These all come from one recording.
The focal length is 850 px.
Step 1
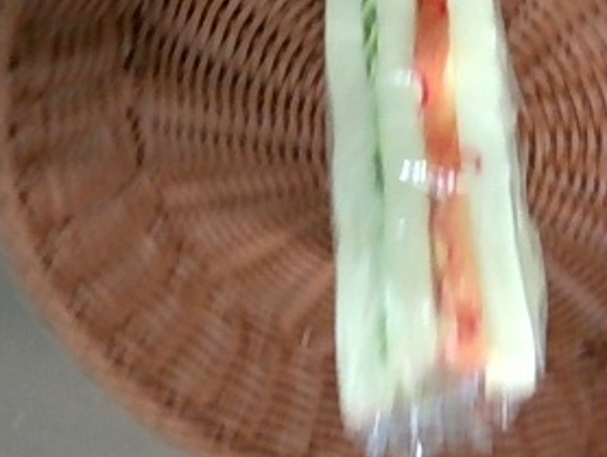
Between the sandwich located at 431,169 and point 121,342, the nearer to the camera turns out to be the sandwich located at 431,169.
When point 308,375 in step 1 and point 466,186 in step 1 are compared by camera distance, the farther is point 308,375 in step 1.
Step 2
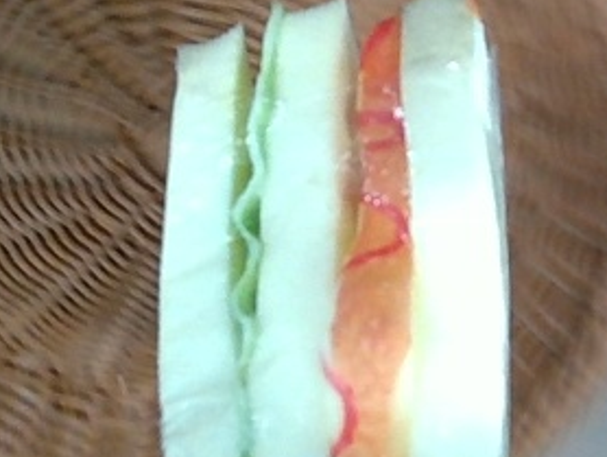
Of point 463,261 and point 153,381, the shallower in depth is point 463,261.
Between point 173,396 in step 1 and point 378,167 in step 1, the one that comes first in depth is point 378,167 in step 1.
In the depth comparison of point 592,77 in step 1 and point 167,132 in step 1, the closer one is point 592,77 in step 1.
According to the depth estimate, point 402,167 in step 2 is 4.5 inches from the camera.
